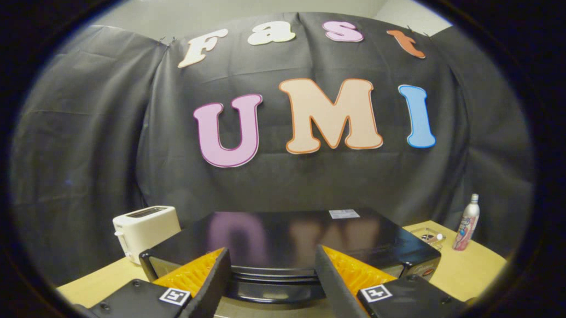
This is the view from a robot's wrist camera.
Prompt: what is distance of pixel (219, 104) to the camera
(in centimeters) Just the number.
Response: 67.6

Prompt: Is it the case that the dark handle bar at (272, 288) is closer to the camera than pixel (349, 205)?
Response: yep

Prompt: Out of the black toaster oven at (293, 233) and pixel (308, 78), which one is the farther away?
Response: pixel (308, 78)

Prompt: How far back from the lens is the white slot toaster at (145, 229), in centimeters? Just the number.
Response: 32.6

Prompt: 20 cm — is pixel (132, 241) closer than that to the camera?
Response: nope

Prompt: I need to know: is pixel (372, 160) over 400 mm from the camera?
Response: yep

